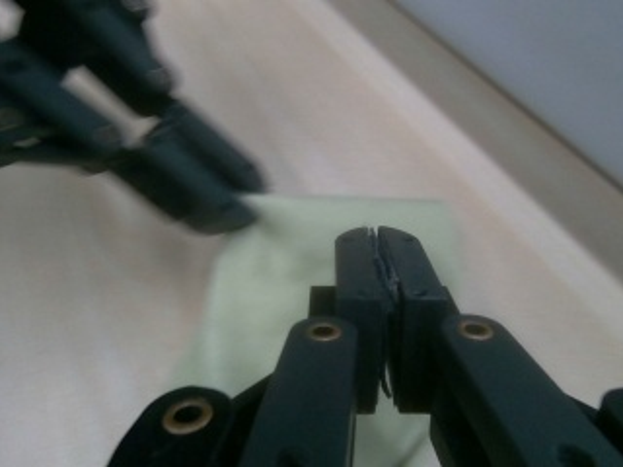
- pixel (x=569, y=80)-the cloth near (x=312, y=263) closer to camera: The cloth near (x=312, y=263).
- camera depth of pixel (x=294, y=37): 23 cm.
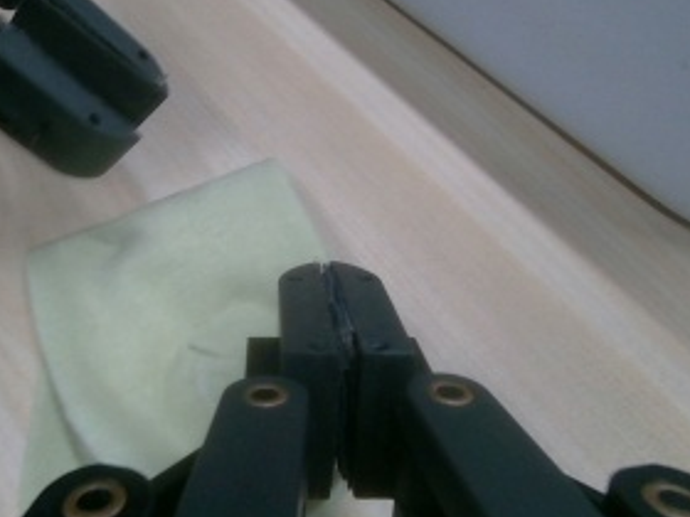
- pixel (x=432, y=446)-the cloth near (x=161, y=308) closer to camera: Pixel (x=432, y=446).
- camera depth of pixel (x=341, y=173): 18 cm.
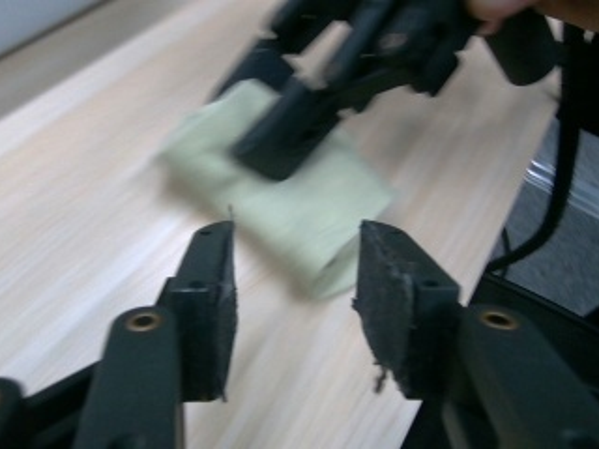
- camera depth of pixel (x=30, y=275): 14 cm.
